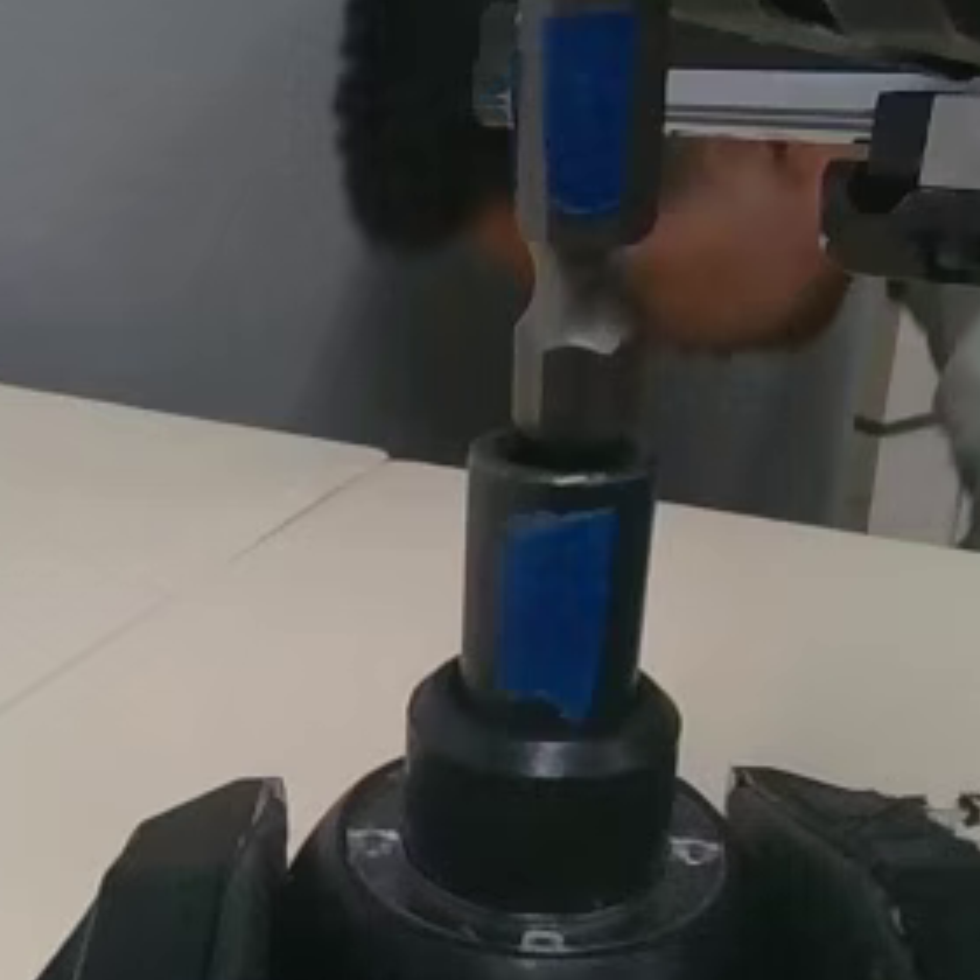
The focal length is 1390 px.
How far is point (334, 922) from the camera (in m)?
0.08
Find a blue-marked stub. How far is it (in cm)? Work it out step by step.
Location: (554, 593)
Endpoints: (552, 704), (559, 515)
Size in the image = sqrt((559 - 552)**2 + (704 - 515)**2) = 189 px
Real size ~ 1.1 cm
Depth = focal length * real size / size in the image = 1390 * 1.1 / 189 = 8.1 cm
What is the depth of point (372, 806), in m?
0.09
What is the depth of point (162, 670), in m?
0.40
